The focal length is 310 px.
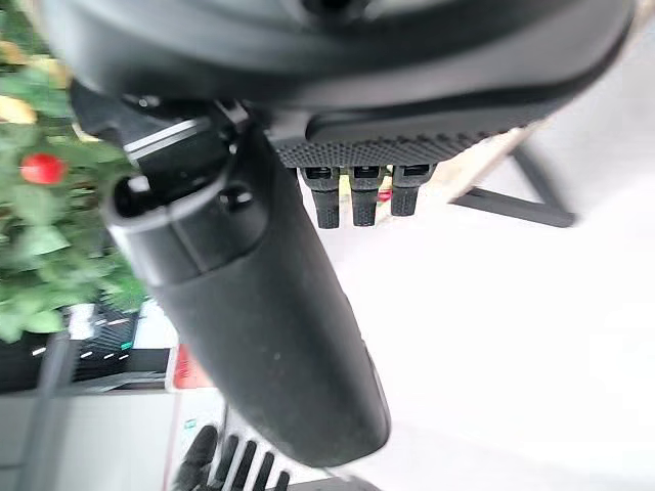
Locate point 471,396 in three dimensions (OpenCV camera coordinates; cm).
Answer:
(41.3, 38.4, 85.1)

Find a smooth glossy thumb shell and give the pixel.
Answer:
[266,326]

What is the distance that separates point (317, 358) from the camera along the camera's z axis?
0.076 metres

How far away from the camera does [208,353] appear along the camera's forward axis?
70mm

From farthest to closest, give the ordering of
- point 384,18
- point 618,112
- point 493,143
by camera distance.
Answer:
point 618,112 → point 493,143 → point 384,18

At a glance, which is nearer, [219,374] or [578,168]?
[219,374]

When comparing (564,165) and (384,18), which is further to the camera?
(564,165)

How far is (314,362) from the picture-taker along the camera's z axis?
76 millimetres

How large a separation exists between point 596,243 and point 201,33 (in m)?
0.815

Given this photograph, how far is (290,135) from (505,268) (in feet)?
2.903

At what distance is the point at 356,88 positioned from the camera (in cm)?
5.2

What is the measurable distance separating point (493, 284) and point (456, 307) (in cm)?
14.1

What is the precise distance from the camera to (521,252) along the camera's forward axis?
2.516 feet

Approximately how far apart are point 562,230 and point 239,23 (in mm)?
842

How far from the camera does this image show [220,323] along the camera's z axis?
0.065 m

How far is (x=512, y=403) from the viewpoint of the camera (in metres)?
0.745

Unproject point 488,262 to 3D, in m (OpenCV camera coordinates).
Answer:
(0.462, 0.012, 0.850)

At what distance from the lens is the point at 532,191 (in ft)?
2.432
